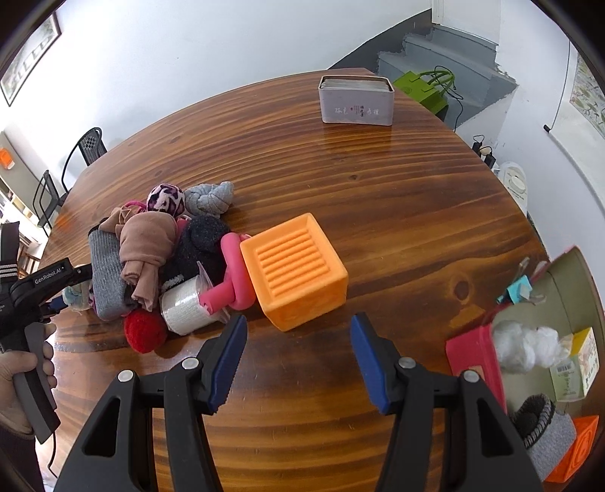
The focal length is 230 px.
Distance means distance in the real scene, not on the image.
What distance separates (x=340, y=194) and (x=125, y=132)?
223.5cm

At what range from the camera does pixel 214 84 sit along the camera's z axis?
128.6 centimetres

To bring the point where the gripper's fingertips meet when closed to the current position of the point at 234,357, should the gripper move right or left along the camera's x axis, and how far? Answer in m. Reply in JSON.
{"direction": "left", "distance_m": 0.029}

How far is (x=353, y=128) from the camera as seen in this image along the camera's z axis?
291 millimetres

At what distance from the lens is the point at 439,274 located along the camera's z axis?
0.562ft

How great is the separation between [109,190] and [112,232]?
1.027ft

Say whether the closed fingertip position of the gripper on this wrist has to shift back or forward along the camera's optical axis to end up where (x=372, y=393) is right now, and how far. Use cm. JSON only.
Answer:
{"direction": "back", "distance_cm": 5.5}

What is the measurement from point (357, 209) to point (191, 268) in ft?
0.526

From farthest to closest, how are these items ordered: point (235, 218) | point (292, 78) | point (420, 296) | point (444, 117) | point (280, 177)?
point (444, 117) → point (292, 78) → point (280, 177) → point (235, 218) → point (420, 296)

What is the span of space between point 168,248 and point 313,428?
17.5cm

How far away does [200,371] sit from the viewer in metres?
0.074

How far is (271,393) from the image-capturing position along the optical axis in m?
0.149

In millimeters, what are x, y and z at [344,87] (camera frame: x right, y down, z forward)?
(64, -234, 251)

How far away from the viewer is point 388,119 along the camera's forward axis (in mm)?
275

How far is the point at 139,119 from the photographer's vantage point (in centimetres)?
135.8

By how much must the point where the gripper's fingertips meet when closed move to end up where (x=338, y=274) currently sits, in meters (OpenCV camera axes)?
(0.022, -0.028, 0.001)

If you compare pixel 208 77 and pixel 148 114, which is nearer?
pixel 208 77

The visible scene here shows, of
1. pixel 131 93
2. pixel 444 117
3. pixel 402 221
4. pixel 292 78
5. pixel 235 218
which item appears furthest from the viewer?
pixel 131 93

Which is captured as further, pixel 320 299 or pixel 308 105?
pixel 308 105

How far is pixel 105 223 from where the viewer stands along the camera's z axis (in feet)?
0.526

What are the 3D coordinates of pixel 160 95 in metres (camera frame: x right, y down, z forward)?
(-1.067, -1.269, 1.241)

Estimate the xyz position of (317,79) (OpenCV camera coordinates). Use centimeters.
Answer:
(4.7, -42.3, 42.8)

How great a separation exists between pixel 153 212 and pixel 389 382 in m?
0.192

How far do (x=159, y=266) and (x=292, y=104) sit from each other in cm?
36.6

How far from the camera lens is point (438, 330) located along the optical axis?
0.492 feet

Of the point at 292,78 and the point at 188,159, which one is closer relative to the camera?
the point at 188,159

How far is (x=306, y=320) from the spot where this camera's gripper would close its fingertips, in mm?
40
